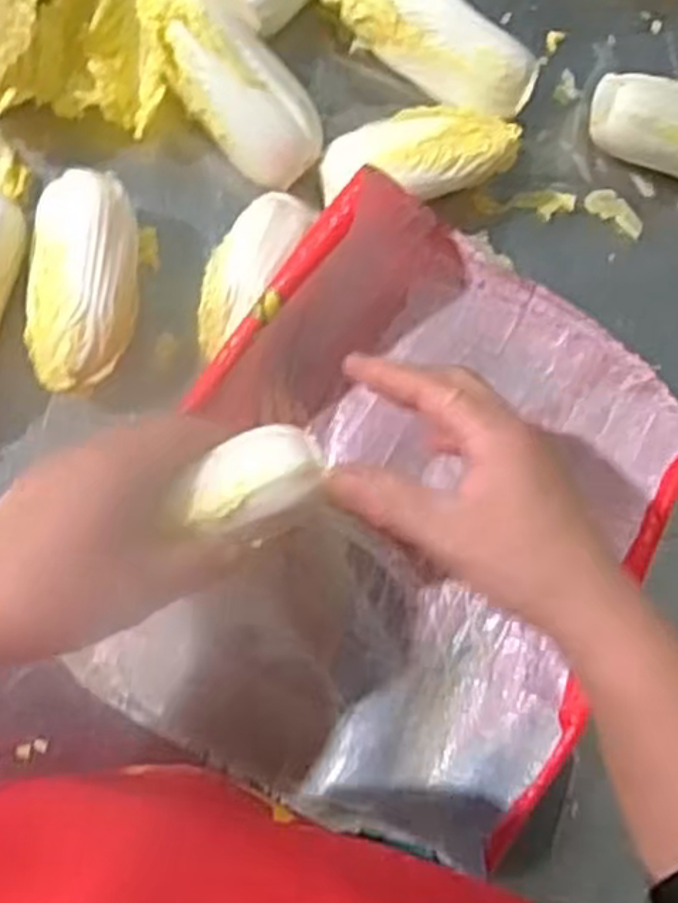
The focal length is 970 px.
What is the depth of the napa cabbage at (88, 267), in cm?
47.8
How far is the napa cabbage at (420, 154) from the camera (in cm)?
50.7
